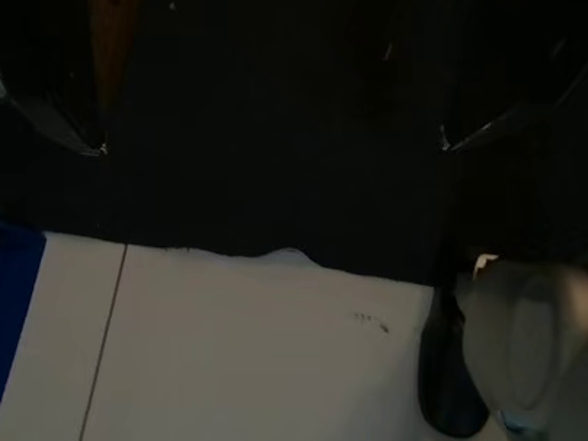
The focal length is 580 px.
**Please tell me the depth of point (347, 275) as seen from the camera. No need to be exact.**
~617 mm.

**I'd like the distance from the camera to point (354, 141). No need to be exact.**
~649 mm.

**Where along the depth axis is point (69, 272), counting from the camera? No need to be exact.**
~627 mm.

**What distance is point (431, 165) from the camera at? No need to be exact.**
~641 mm.

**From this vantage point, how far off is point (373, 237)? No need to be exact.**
~622 mm.

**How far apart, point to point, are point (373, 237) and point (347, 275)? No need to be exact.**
~49 mm.

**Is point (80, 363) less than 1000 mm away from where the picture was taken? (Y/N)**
Y.

